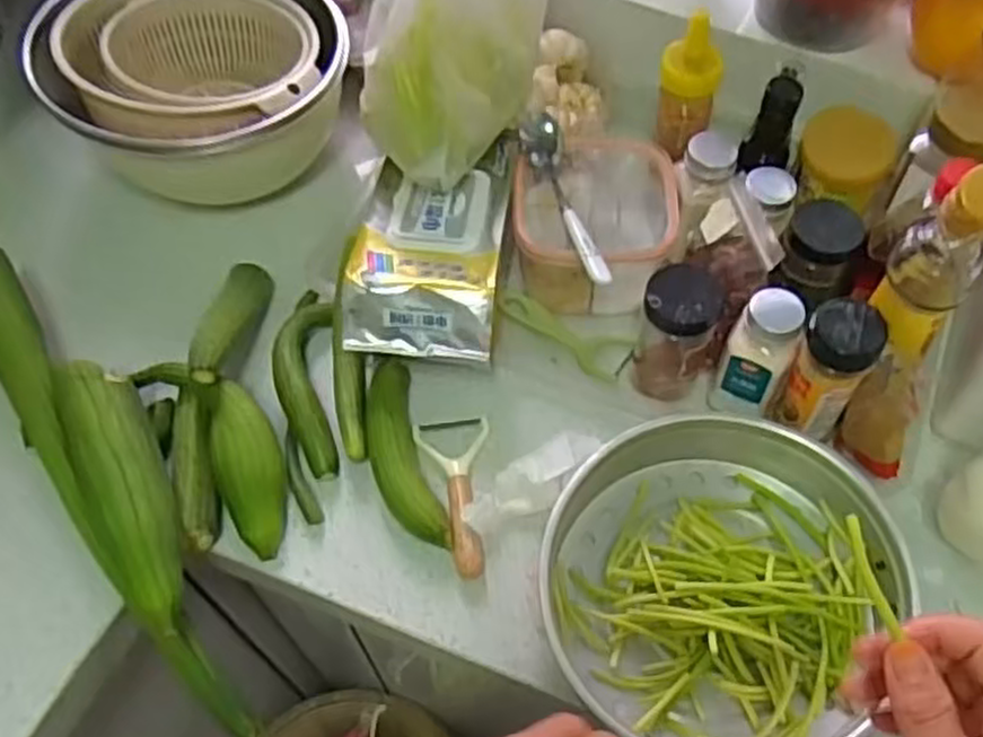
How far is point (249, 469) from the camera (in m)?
0.615
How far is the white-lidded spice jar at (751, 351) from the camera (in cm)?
66.8
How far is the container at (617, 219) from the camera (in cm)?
74.8
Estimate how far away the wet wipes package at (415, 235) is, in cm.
68.7
